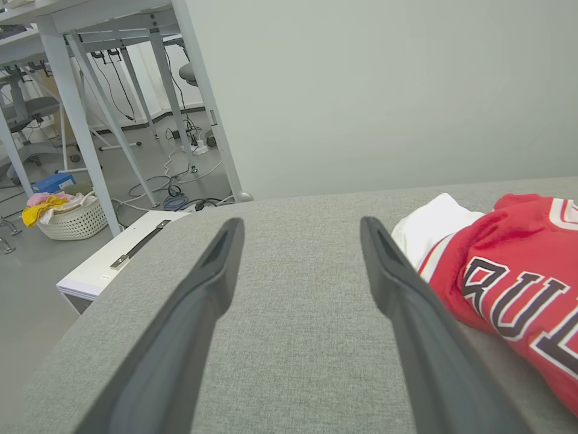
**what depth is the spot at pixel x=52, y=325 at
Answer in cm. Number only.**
83.7

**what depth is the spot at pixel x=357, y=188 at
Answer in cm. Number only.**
67.9

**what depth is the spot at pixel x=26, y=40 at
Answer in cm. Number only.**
96.8

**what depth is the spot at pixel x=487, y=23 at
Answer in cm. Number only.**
45.6

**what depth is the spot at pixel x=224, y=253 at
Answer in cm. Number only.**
8.8

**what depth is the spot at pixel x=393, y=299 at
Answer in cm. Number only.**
7.9

